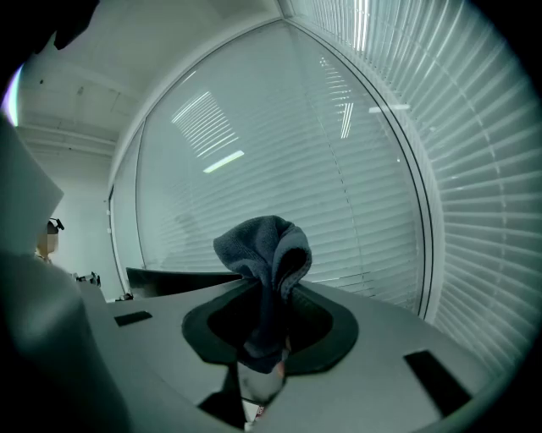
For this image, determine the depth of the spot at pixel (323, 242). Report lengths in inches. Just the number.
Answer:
11.0
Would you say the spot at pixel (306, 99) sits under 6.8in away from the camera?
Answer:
no
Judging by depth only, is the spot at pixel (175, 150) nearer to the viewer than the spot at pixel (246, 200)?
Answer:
no
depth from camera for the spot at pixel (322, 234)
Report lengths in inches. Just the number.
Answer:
11.0
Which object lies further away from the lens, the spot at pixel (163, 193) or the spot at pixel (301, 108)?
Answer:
spot at pixel (163, 193)
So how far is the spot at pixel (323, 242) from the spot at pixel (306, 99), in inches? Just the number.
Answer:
15.1
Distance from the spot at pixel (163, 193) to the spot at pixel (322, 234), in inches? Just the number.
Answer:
27.2
